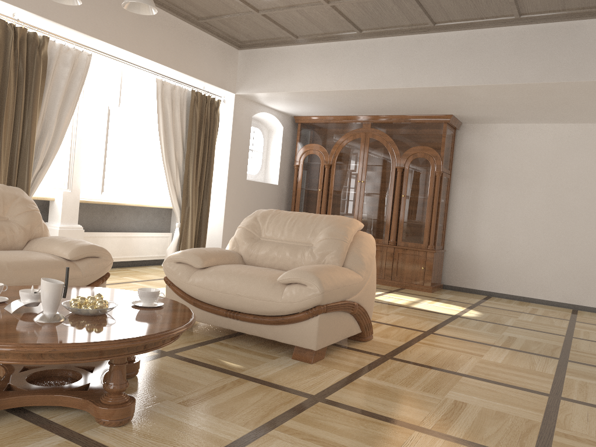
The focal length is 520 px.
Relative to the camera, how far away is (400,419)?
237 centimetres

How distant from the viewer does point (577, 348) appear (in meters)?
4.21

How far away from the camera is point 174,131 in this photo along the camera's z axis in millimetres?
5991

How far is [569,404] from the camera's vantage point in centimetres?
280

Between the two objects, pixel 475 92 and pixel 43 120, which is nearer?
pixel 43 120

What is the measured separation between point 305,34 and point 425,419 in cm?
466

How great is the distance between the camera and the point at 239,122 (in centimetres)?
670

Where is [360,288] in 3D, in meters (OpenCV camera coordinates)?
(0.43, 0.45, 3.58)

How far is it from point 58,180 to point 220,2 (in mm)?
2426

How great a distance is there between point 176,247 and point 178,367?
3.43 meters

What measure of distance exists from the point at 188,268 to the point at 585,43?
4.00 metres

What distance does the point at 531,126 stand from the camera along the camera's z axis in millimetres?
6682

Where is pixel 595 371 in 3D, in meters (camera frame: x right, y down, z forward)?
(2.05, 1.02, 3.55)

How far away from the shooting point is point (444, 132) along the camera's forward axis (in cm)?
668

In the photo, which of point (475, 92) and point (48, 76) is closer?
point (48, 76)

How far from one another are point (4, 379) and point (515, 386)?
2.69m

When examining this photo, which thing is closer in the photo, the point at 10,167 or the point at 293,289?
the point at 293,289

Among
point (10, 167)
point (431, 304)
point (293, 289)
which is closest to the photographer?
point (293, 289)

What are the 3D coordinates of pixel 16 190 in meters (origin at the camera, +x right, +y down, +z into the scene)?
(-2.04, -0.24, 3.74)

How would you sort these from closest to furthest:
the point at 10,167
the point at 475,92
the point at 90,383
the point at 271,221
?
the point at 90,383 → the point at 271,221 → the point at 10,167 → the point at 475,92

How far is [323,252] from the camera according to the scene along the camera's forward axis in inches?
144

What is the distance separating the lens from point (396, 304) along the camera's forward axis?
5.51 m

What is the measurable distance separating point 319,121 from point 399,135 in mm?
1230
